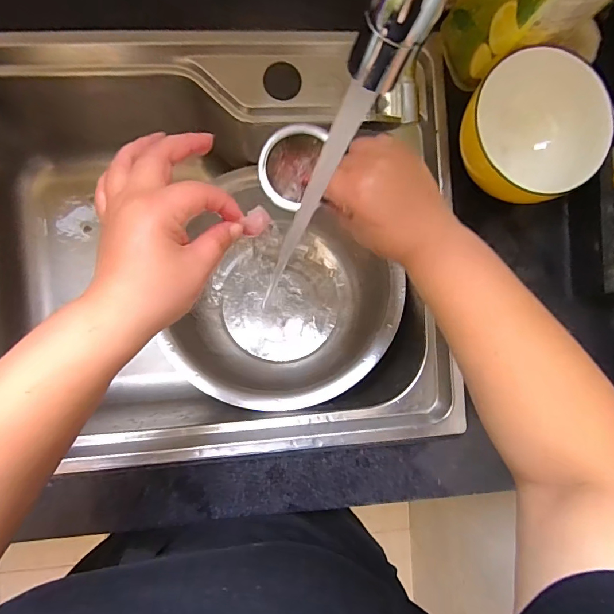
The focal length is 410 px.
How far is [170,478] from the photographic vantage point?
400 millimetres

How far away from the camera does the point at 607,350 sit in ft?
1.529

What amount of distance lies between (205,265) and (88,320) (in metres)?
0.076

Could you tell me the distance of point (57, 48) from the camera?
0.427 metres

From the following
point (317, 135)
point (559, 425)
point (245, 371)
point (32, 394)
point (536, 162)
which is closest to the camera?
point (32, 394)

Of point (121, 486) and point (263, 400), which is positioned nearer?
point (121, 486)

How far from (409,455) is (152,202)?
0.354 m

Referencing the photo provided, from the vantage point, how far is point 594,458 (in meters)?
0.239

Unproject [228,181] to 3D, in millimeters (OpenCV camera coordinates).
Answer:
(-101, -156, 533)

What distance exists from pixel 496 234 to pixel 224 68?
33.9 cm

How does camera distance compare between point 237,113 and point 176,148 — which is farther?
point 237,113

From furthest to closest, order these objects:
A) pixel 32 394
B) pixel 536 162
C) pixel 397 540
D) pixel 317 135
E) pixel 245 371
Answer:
pixel 397 540 > pixel 245 371 > pixel 536 162 > pixel 317 135 > pixel 32 394

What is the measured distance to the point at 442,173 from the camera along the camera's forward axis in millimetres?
451

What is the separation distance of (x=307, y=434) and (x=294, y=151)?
0.283 metres

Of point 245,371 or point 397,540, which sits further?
point 397,540

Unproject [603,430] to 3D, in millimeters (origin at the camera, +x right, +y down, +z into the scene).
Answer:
(180, 76, 245)

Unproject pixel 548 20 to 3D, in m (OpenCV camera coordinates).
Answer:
(0.199, -0.234, 0.360)

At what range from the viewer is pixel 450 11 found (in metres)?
0.434

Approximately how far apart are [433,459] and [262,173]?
0.340m

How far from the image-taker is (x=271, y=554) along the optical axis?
0.803 feet

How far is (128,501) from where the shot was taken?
392 mm

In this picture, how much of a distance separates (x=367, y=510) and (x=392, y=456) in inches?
35.10

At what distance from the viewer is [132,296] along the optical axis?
23.8 centimetres
